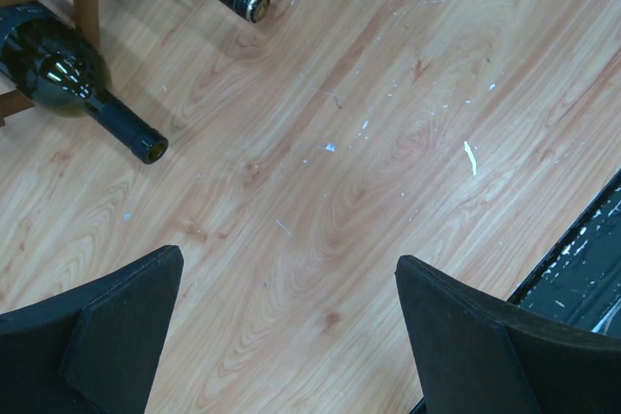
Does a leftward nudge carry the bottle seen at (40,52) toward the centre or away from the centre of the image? Away from the centre.
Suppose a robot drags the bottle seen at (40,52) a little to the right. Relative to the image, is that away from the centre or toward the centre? Toward the centre.
